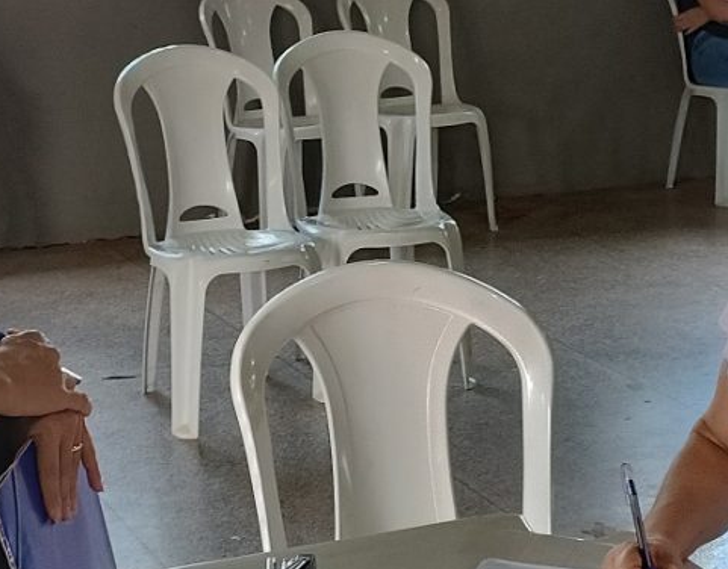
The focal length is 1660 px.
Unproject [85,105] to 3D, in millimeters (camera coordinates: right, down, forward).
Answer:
(-1022, -660, 6132)

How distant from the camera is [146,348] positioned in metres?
4.60

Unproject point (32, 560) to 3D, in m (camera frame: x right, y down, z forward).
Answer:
(-0.28, 0.24, 1.45)

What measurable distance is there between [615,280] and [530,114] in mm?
1513

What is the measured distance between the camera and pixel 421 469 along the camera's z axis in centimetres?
243

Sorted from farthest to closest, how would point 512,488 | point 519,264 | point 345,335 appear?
point 519,264 > point 512,488 > point 345,335

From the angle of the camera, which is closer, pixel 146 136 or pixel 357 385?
pixel 357 385

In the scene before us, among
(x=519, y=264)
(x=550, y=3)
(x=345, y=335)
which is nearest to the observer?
(x=345, y=335)

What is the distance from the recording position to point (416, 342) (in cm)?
243

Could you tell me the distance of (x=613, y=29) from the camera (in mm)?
6879

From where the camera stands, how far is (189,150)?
4.45 m

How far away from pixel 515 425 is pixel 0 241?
2.62 metres

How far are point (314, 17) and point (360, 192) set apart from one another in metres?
1.14

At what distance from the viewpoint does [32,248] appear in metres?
6.14

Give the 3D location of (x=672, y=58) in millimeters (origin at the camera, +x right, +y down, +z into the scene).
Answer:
(1310, -960, 7003)

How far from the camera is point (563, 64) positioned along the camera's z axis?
269 inches

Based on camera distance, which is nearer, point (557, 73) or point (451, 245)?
point (451, 245)

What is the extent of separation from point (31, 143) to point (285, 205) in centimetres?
185

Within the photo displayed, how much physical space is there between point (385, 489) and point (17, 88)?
3.94m

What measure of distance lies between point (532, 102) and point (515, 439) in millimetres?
2972

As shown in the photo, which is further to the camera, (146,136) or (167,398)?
(146,136)

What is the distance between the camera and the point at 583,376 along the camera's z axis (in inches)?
179

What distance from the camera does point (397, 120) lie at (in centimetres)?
590
